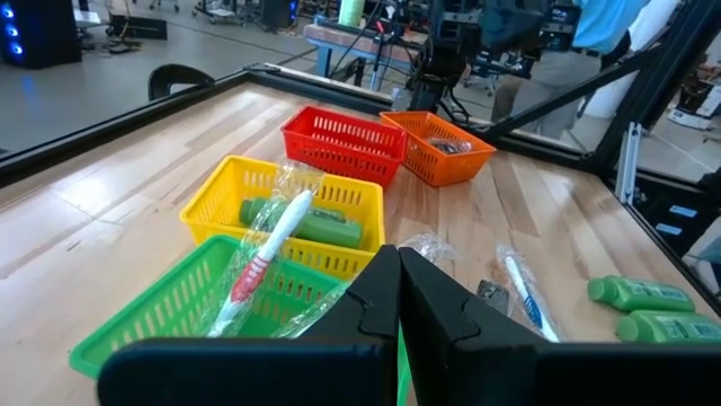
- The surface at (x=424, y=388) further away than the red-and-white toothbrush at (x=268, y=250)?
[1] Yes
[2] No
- 2
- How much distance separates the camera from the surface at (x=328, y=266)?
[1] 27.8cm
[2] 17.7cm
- 1
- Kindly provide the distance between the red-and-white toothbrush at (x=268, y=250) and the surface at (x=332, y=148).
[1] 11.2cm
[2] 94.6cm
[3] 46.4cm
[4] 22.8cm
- 4
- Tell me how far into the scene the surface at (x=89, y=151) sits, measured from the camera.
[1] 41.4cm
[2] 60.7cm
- 1
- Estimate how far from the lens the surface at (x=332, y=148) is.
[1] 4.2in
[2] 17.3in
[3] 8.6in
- 2
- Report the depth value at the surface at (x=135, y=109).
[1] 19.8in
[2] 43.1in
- 1
